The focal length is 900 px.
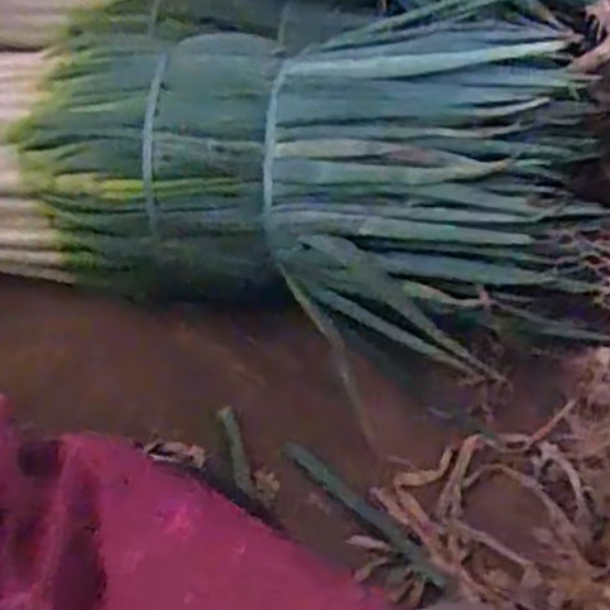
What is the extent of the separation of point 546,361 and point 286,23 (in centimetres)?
57.2

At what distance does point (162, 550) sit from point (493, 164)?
695 millimetres

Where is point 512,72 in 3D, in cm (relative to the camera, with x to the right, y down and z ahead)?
(21.6, -24.1, 95.9)

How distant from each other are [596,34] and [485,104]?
0.202 meters

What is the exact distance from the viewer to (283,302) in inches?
39.07

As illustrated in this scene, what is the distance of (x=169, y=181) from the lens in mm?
958

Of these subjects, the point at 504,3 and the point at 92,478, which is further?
the point at 504,3

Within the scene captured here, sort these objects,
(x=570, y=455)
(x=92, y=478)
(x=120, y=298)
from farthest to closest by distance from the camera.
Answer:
(x=120, y=298), (x=570, y=455), (x=92, y=478)

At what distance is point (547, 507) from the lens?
0.925 metres

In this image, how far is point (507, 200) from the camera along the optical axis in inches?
36.34

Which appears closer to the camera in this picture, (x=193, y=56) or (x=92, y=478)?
(x=92, y=478)

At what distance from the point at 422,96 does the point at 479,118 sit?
6.3 cm

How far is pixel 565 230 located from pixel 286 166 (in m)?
0.289

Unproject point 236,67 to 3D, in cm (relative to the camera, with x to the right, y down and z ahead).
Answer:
(-7.5, -25.9, 100.2)

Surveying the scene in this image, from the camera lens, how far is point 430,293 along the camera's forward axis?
3.087ft

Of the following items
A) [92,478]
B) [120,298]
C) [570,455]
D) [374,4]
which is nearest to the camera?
[92,478]

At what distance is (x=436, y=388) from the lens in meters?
1.012

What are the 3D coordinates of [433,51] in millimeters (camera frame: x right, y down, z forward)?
(139, -274, 995)

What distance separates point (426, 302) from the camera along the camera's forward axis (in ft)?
3.085

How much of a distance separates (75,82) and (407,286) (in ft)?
1.475

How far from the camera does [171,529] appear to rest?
0.346 meters

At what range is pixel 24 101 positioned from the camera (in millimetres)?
1061

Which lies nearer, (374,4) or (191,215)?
(191,215)
